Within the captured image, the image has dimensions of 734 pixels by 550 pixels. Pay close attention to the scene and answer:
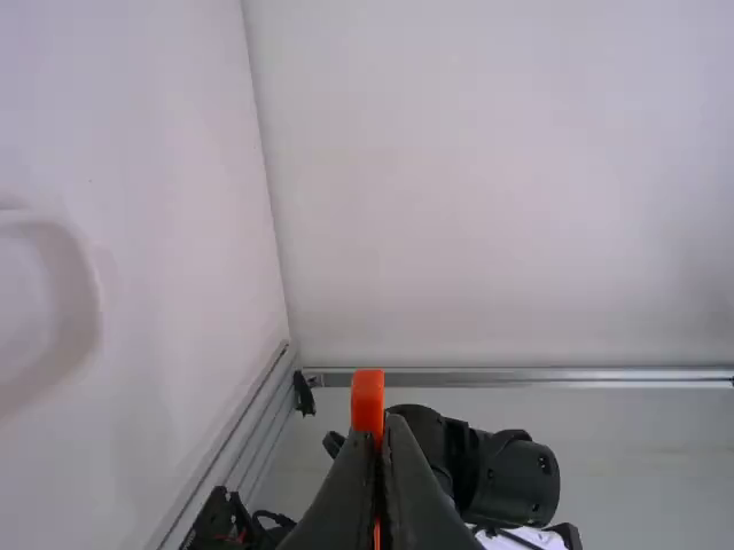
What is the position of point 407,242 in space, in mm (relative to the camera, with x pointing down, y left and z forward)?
(-77, -64, 934)

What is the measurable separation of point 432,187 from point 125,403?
0.644 metres

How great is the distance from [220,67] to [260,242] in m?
0.316

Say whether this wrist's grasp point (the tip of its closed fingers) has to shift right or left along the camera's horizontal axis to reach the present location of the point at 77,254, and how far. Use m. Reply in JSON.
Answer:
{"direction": "left", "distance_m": 0.259}

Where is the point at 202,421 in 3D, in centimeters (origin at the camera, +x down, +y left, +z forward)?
(20.3, 25.0, 63.9)

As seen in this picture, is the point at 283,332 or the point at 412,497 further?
the point at 283,332

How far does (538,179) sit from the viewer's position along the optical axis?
0.857 metres

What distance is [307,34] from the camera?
83.1cm

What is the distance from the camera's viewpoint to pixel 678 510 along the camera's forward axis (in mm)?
982

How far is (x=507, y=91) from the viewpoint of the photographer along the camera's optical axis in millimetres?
813

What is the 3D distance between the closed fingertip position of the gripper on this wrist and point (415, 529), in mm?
40

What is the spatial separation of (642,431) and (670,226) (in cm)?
45.1

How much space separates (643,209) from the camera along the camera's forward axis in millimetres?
853

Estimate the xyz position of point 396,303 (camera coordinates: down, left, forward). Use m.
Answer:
(0.052, -0.042, 0.983)

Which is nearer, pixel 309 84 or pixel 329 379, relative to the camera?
pixel 309 84

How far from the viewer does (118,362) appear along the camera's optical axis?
476 mm

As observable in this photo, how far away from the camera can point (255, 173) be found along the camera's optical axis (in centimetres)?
86.4

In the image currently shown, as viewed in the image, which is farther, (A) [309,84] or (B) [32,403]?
(A) [309,84]

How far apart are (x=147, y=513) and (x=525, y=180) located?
800mm

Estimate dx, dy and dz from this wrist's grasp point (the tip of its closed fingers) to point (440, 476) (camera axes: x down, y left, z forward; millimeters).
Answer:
(96, -42, 200)

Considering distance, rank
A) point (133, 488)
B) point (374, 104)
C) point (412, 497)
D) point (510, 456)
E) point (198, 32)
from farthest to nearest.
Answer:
point (374, 104) > point (198, 32) > point (133, 488) > point (510, 456) > point (412, 497)

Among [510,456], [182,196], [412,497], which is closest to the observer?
[412,497]

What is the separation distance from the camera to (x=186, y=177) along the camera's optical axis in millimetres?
618

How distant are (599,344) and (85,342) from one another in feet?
3.042

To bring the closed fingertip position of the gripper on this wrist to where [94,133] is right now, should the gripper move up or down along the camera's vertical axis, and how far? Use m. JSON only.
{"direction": "up", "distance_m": 0.183}

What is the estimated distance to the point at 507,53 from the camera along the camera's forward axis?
0.793 m

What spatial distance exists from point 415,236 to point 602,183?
37.1 cm
